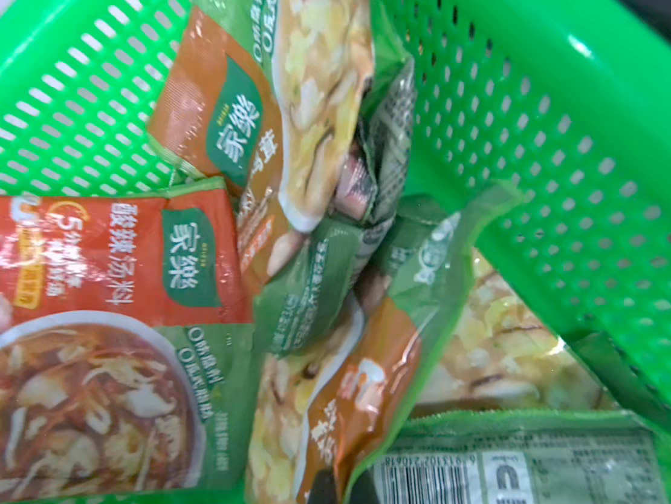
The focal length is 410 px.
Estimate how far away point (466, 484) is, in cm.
14.3
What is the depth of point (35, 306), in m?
0.167
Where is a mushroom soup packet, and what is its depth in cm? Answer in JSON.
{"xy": [52, 373], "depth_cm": 16.4}
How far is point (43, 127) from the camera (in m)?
0.172
